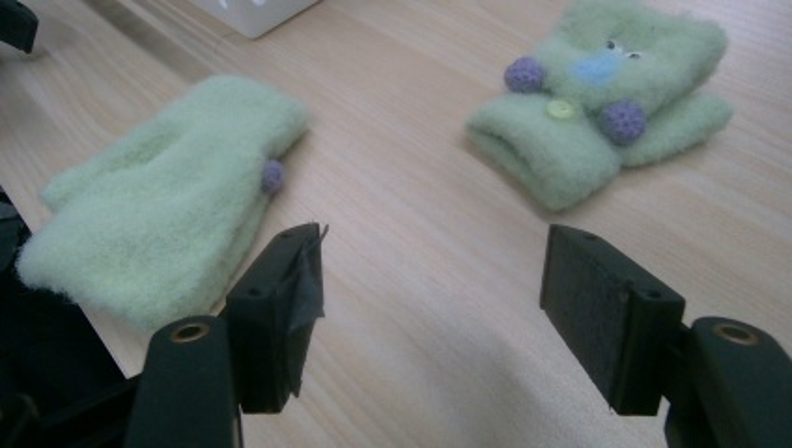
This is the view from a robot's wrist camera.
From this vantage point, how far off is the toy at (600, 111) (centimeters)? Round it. 16
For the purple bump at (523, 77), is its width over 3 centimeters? no
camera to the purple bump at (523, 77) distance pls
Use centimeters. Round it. 17
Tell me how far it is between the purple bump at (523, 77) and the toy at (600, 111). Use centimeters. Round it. 3
